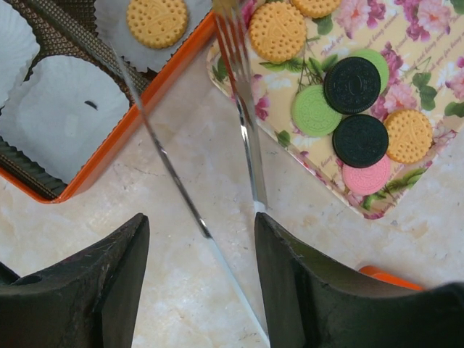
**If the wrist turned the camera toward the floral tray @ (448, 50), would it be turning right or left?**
Right.

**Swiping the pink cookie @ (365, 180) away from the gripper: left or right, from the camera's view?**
Right.

